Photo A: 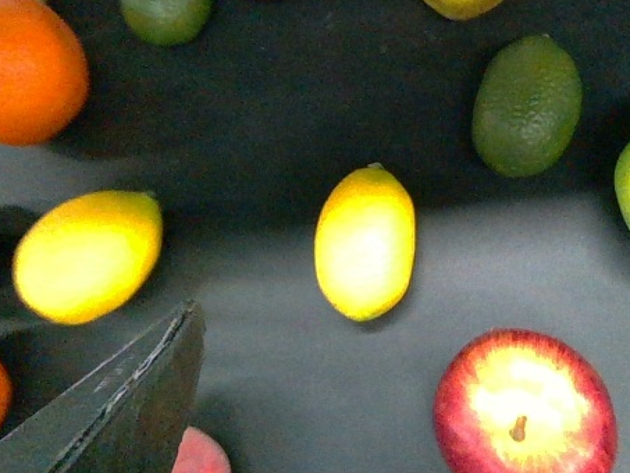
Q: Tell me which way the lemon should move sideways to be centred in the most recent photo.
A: right
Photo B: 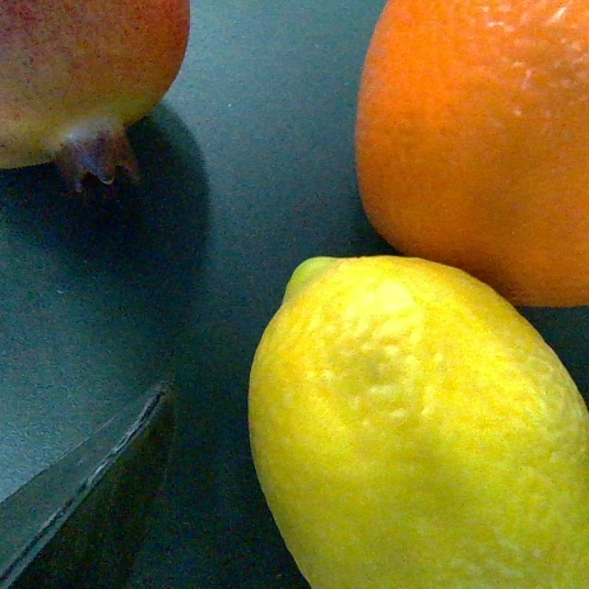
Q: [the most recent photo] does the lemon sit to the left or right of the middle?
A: right
